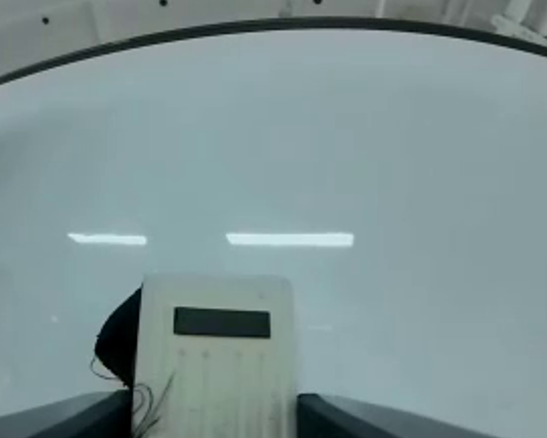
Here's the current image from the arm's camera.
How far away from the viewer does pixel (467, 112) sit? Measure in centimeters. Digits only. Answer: 20.7
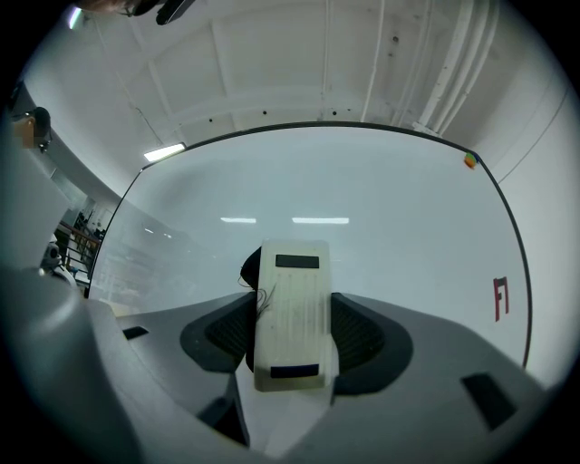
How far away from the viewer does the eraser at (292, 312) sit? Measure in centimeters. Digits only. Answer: 8.5
